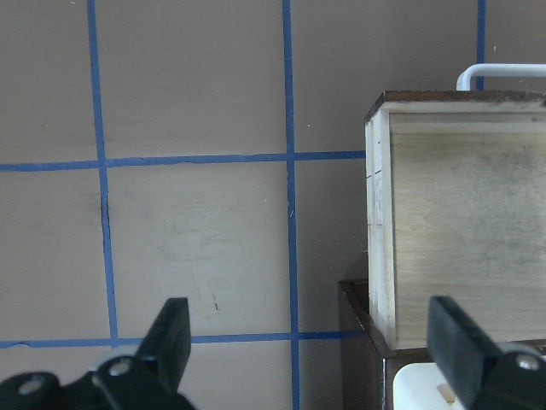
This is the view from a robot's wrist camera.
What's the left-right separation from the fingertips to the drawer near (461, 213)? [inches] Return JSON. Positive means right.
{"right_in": 6.5}
